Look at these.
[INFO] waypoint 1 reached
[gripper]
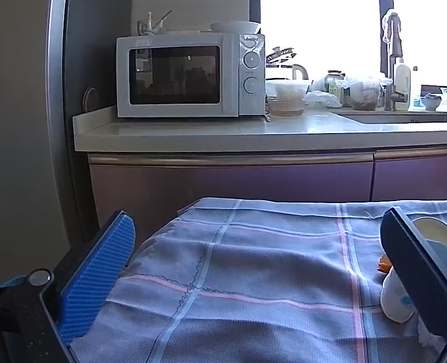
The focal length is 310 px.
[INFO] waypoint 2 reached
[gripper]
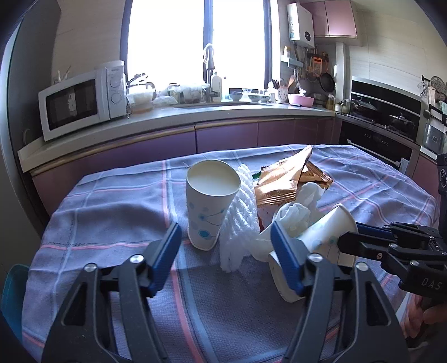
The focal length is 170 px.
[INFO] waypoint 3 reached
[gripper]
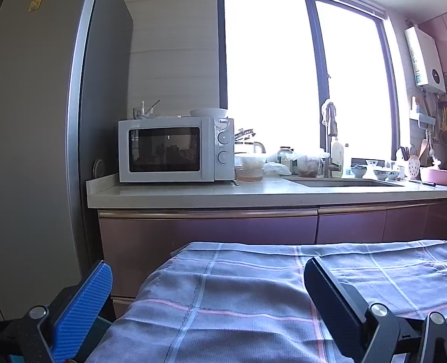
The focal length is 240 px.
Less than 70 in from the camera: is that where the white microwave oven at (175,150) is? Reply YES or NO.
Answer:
YES
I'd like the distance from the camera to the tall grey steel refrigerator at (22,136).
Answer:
about 21.2 in
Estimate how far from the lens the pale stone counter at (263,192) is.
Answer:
about 30.8 in
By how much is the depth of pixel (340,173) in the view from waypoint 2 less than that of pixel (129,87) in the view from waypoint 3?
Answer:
33.0 in
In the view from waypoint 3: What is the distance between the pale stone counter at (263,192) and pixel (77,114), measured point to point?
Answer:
about 25.5 in
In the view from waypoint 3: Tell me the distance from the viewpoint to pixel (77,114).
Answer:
about 24.2 in
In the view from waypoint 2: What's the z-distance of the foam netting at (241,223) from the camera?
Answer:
about 5.5 in
